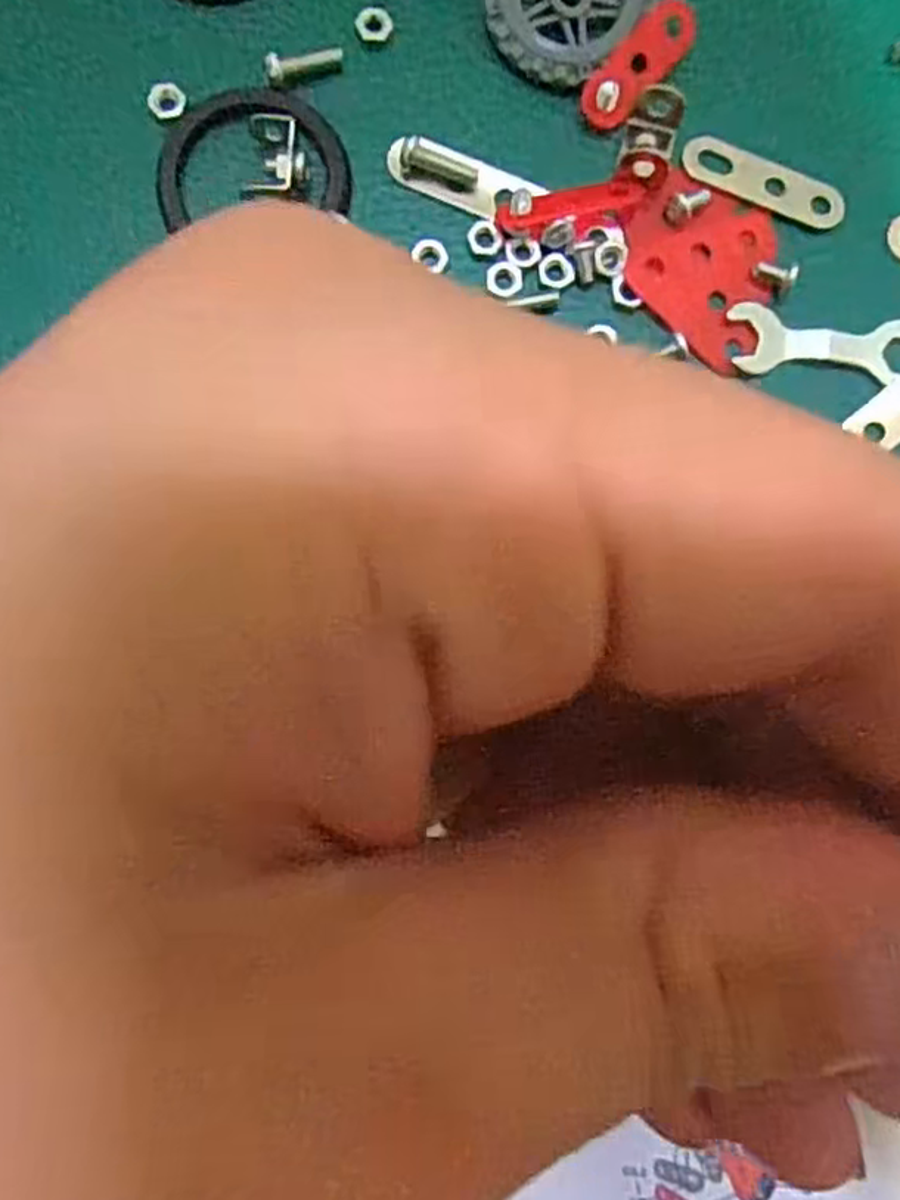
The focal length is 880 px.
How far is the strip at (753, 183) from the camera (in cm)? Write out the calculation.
Edges: (682, 150), (844, 218)
True span ≈ 3.5 cm
Apparent span = √((844 − 682)² + (218 − 150)²) = 176 px
Depth = focal length × true span ÷ apparent span = 880 × 3.5 ÷ 176 = 17.5 cm
